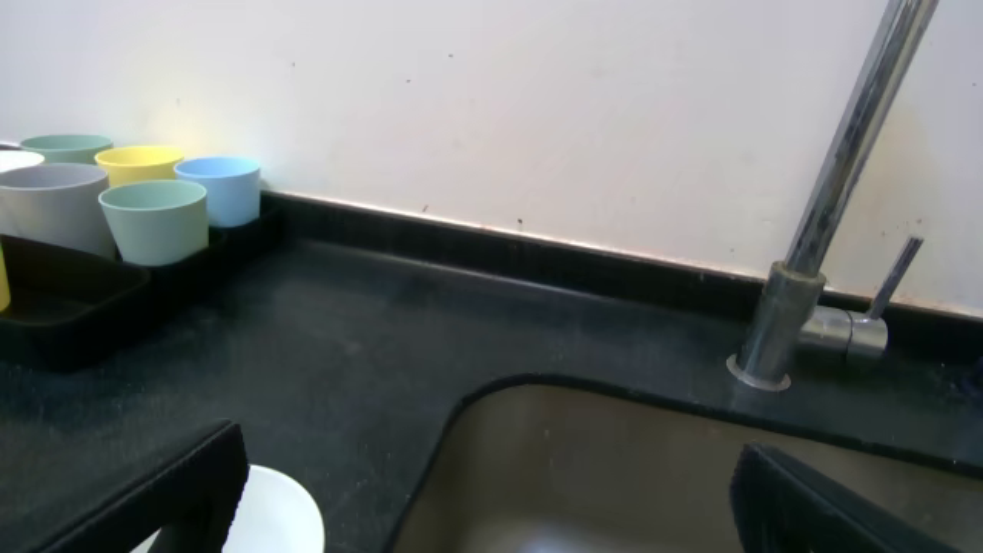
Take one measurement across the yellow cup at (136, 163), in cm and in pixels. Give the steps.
True size ≈ 7.9 cm
Endpoints: (104, 168), (182, 158)
Size in pixels = √((182 − 104)² + (168 − 158)²) = 79 px
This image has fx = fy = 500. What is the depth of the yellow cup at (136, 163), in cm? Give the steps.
Distance = focal length × true size / size in pixels = 500 × 7.9 / 79 = 50.0 cm
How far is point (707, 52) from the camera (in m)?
0.416
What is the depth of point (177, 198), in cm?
43.6
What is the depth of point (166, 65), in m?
0.523
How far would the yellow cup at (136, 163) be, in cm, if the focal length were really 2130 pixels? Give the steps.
Distance = focal length × true size / size in pixels = 2130 × 7.9 / 79 = 213.0 cm
